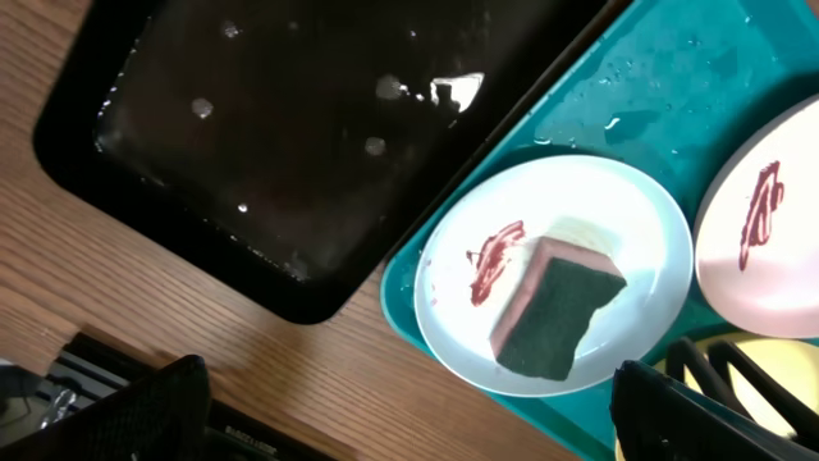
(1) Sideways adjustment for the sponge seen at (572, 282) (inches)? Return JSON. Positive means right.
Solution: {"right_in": 4.1}
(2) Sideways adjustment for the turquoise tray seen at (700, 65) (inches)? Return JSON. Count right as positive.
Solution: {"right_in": 6.8}
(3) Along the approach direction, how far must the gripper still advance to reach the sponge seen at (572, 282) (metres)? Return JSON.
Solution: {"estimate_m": 0.153}
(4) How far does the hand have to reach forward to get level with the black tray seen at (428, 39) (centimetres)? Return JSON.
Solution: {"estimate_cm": 18.7}
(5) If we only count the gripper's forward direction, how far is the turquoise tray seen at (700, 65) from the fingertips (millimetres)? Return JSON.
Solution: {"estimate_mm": 192}
